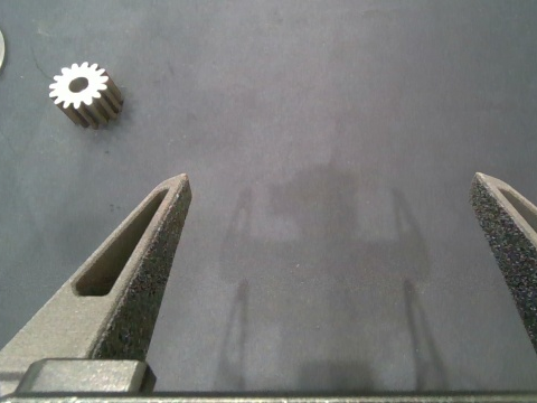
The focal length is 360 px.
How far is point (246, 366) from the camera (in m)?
0.21
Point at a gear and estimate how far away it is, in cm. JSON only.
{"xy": [86, 95], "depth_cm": 25.7}
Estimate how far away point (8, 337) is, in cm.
21.7
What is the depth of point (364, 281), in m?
0.23
